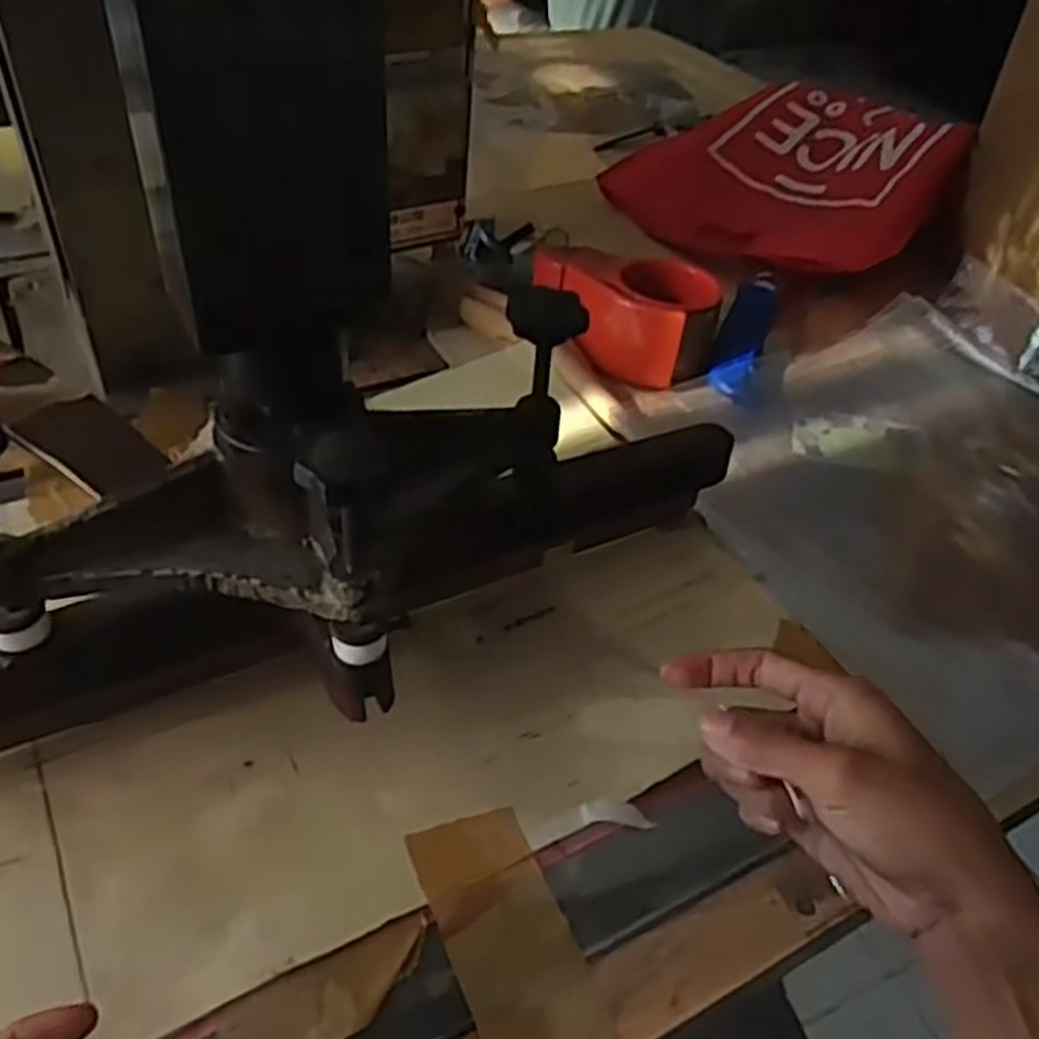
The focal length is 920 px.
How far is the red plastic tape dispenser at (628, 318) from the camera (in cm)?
67.3
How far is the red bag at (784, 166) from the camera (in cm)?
83.9
